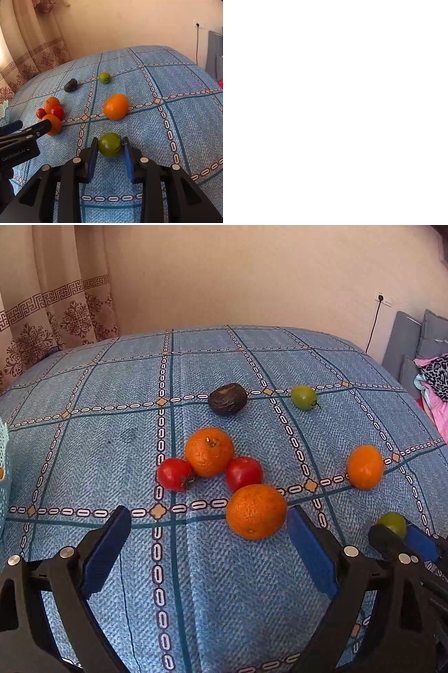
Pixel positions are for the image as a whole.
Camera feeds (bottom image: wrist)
1. Relative to the camera, is the bed at (127, 445) nearer than the plain beige wall at (244, 276)? True or false?
True
2. Range to the surface at (223, 445)? Answer in a sentence.
The camera sees the surface at (223, 445) at a depth of 6.1 inches.
3. How far away does the surface at (284, 397) sit from the point where this was shot? Answer in a sentence.
From the viewpoint of this photo, the surface at (284, 397) is 9.5 inches away.
4. What is the direct line distance between the bed at (127, 445) and the plain beige wall at (244, 276)? Answer in a sentence.
The Euclidean distance from the bed at (127, 445) to the plain beige wall at (244, 276) measures 39.6 inches.
5. From where this photo was taken, how far away is the surface at (329, 336)? Answer in a sentence.
The scene depth at the surface at (329, 336) is 16.3 inches.
6. depth from camera for the surface at (253, 446)
Answer in a sentence.
In this image, the depth of the surface at (253, 446) is roughly 7.6 inches.
7. Looking at this photo, what's the depth of the surface at (254, 275)? Answer in a sentence.
The distance from the camera to the surface at (254, 275) is 29.5 inches.
